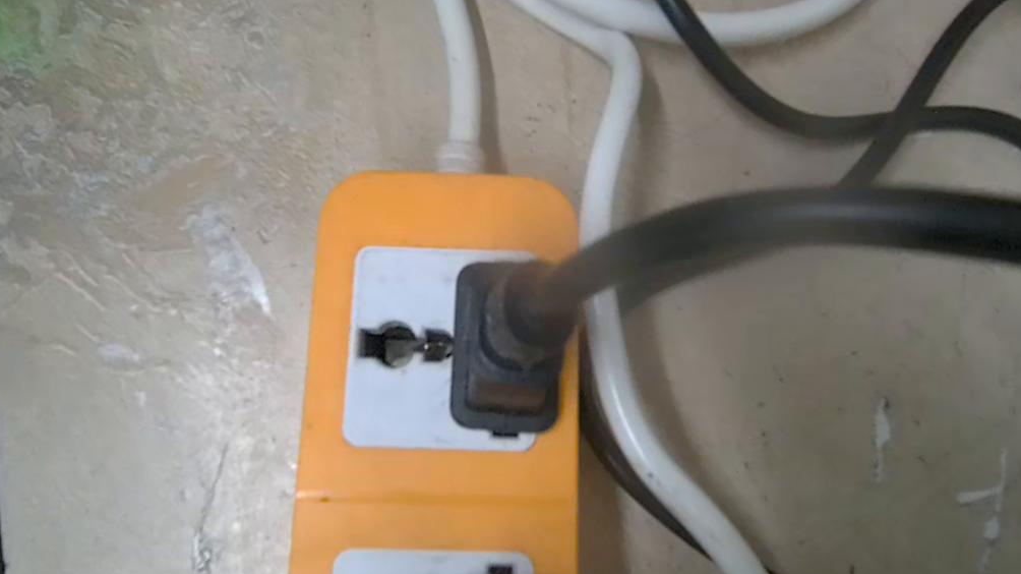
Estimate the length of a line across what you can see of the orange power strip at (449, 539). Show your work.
Real size: about 4.8 cm
Endpoints: (293, 527), (576, 550)
Size in the image = sqrt((576 - 293)^2 + (550 - 527)^2) = 284 px
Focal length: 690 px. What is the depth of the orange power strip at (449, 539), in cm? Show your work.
Depth = focal length * real size / size in the image = 690 * 4.8 / 284 = 11.7 cm
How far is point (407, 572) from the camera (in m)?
0.12
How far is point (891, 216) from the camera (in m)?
0.06
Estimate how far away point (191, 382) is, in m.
0.15
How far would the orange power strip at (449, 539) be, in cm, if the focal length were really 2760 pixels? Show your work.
Depth = focal length * real size / size in the image = 2760 * 4.8 / 284 = 46.6 cm
